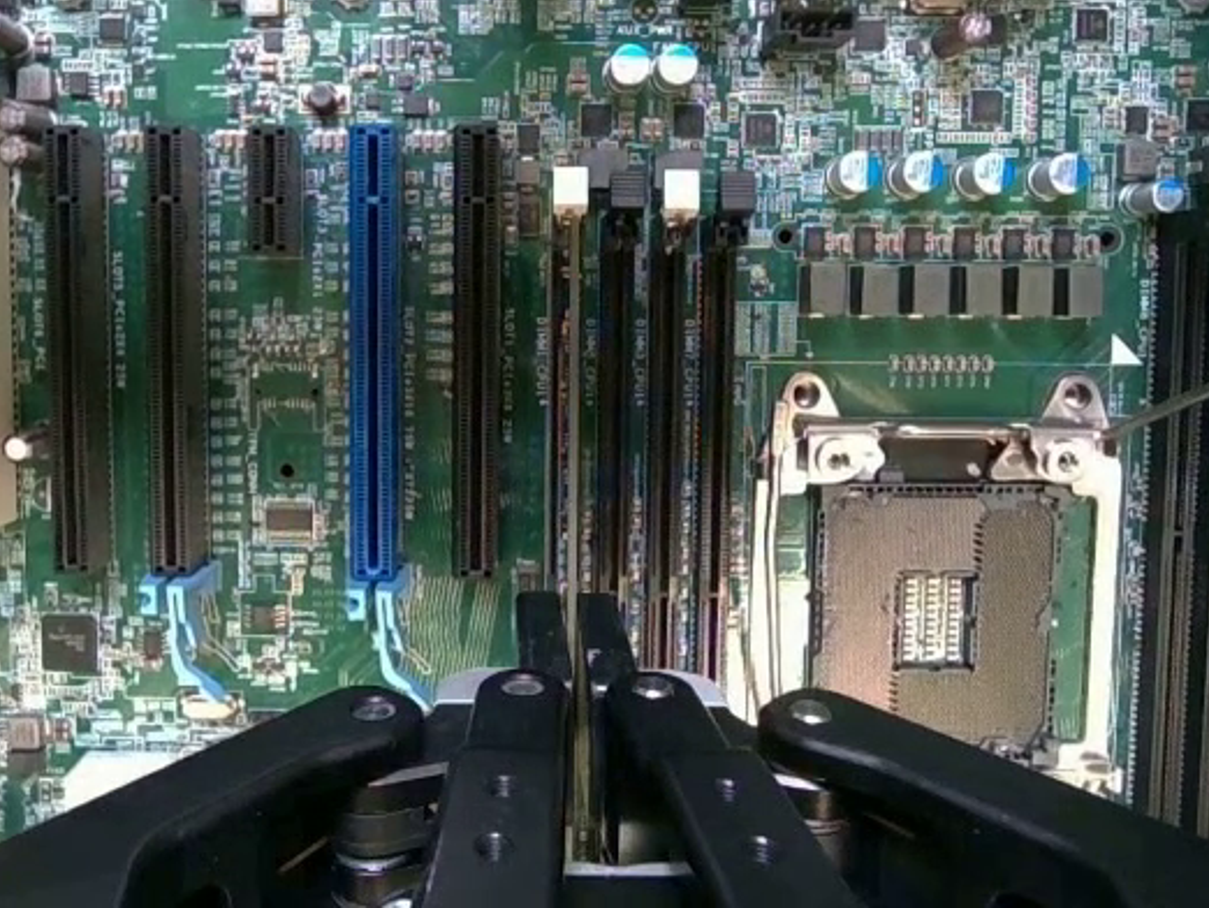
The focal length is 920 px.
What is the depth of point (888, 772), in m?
0.092
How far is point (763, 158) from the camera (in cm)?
18.5
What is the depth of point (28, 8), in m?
0.186
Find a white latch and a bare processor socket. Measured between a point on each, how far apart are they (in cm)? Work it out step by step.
White latch: pixel (568, 188), depth ≈ 16.9 cm
Bare processor socket: pixel (934, 598), depth ≈ 18.9 cm
Gap across the image ≈ 11.3 cm
Depth gap = 18.9 − 16.9 = 2.0 cm
Straight-line distance = √(gap across the image² + depth gap²) = √(11.3² + 2.0²) = 11.5 cm
